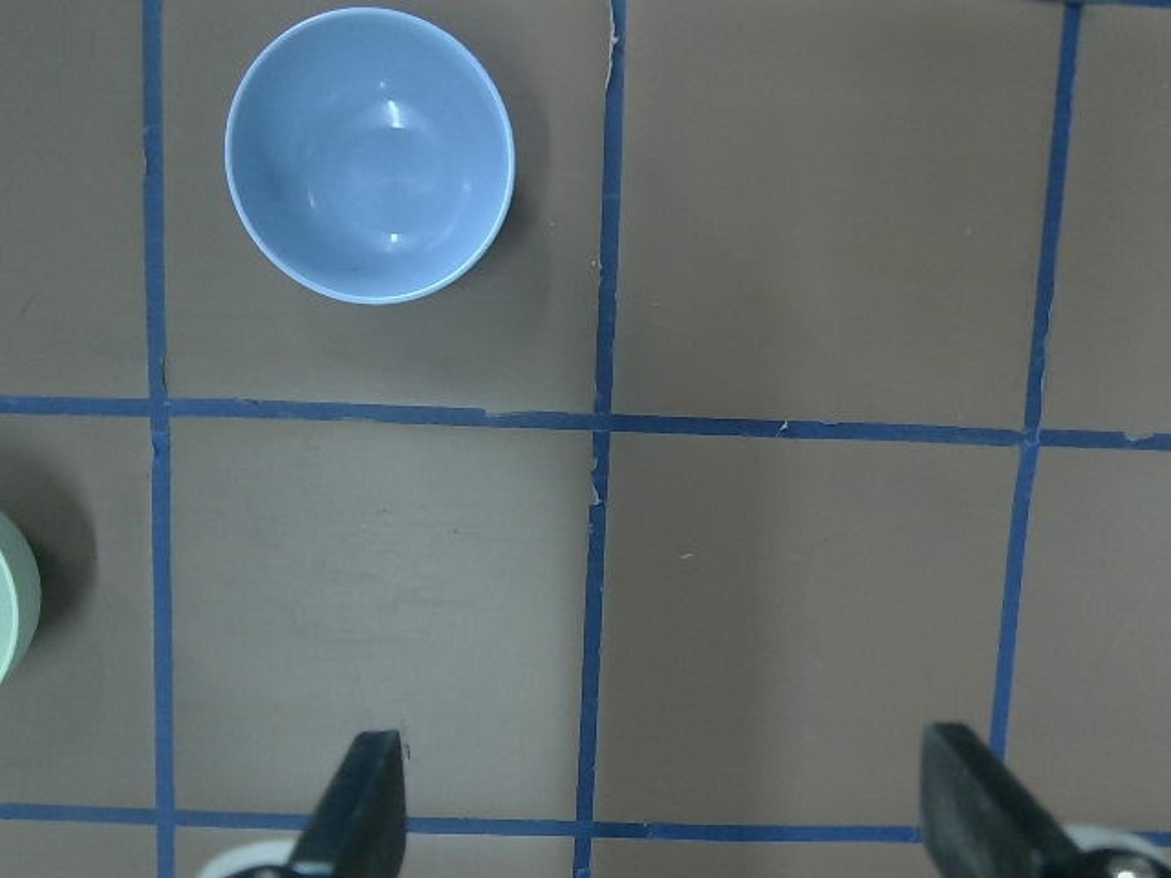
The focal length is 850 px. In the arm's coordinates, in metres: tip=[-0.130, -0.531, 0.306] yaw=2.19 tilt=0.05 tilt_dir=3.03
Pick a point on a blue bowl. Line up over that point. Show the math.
Blue bowl: at (372, 160)
Where the gripper would land: (597, 504)
Gap right in the picture ≈ -0.114 m
Gap up in the picture ≈ 0.187 m
Picture right, in the arm's axes = (cos(yaw), sin(yaw)) = (cos(2.19), sin(2.19)) = (-0.580, 0.814)
Picture up, in the arm's axes = (-sin(yaw), cos(yaw)) = (-0.814, -0.580)
Move = gap right * picture right + gap up * picture up = -0.114 * (-0.580, 0.814) + 0.187 * (-0.814, -0.580) = (-0.086, -0.201) m
Target = tip + move = (-0.130, -0.531) + (-0.086, -0.201) = (-0.216, -0.732) m
Distance to move = sqrt((-0.086)^2 + (-0.201)^2) = 0.219 m
Lined up already (within 0.02 m)? 0.219 >= 0.02, so no
